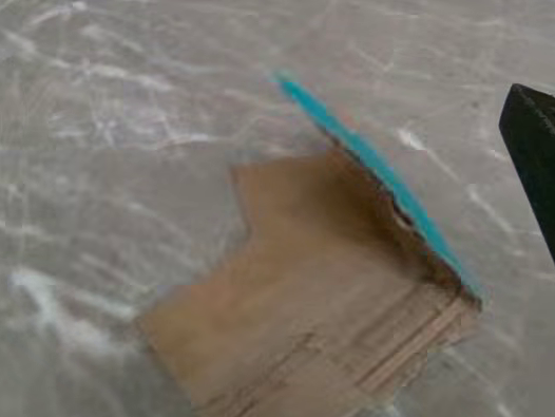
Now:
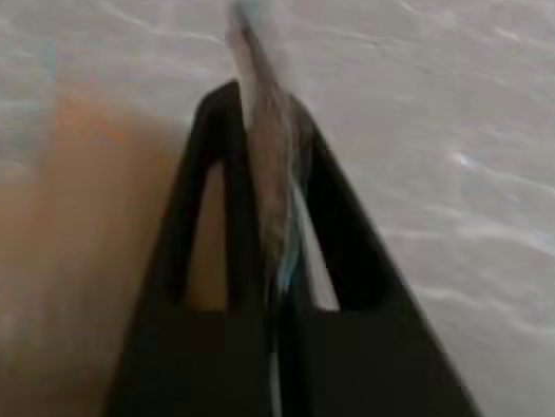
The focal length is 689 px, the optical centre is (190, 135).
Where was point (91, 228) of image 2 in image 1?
[318, 194]
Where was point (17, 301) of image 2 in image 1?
[263, 231]
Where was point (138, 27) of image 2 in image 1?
[372, 64]
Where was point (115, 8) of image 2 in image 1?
[357, 48]
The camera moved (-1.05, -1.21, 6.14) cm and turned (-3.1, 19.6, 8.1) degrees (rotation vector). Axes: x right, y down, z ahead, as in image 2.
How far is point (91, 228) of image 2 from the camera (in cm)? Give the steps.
Match in image 1: (318, 194)
Lens distortion: small
With the camera's turn undone = (318, 194) rotated by (3.1, -19.6, -8.1) degrees = (85, 154)
Shift in y = 154 − 228 = -74 px
Pixels from centre = 154 − 135 = 19 px
Depth = (focal length × move down − pixels from centre × move ahead) ÷ shift = (689 × (-1.21) − 19 × 6.14) ÷ (-74) = (-833.69 − 116.66) ÷ (-74) = -950.35 ÷ (-74) = 12.8 cm
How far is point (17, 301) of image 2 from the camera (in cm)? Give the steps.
Match in image 1: (263, 231)
Lens distortion: small
With the camera's turn undone = (263, 231) rotated by (3.1, -19.6, -8.1) degrees = (35, 200)
Shift in y = 200 − 301 = -101 px
Pixels from centre = 200 − 135 = 65 px
Depth = (focal length × move down − pixels from centre × move ahead) ÷ shift = (689 × (-1.21) − 65 × 6.14) ÷ (-101) = (-833.69 − 399.1) ÷ (-101) = -1232.79 ÷ (-101) = 12.2 cm
